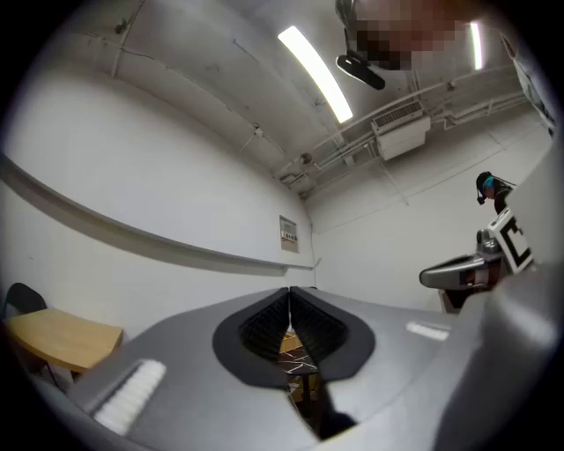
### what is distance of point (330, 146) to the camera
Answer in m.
2.08 m

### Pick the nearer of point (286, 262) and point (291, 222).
point (286, 262)

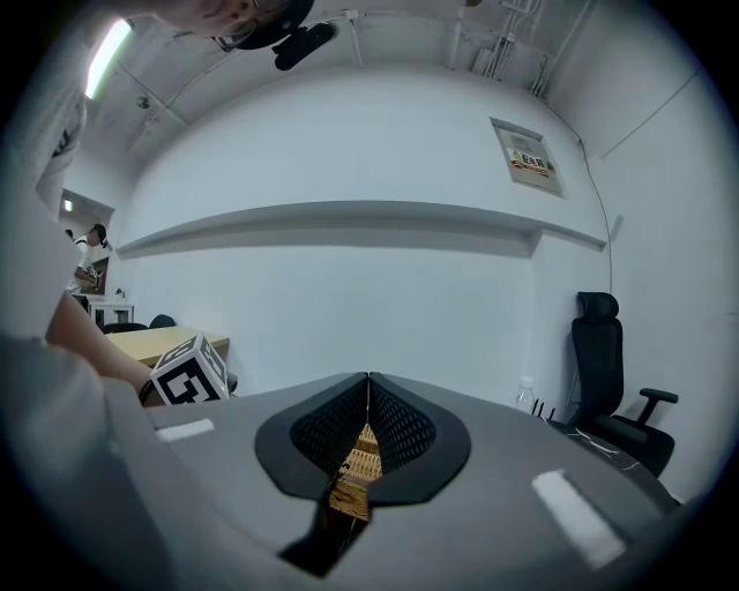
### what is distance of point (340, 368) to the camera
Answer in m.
0.80 m

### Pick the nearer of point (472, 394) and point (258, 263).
point (472, 394)

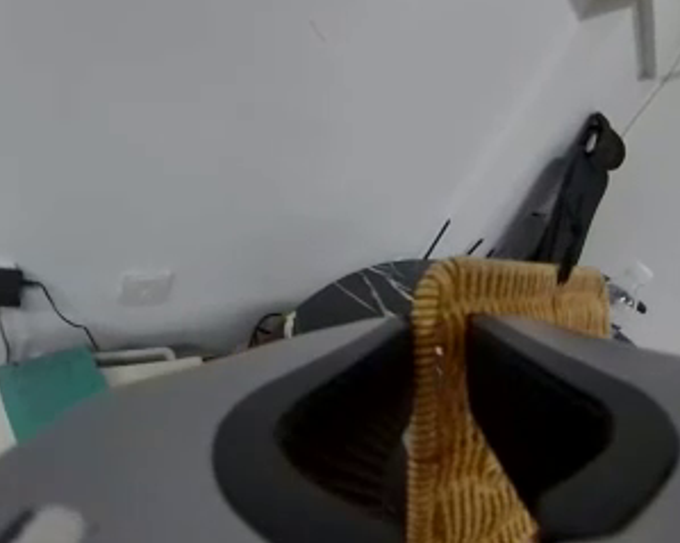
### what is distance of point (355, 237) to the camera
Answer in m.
0.87 m

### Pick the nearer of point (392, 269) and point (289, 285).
point (392, 269)

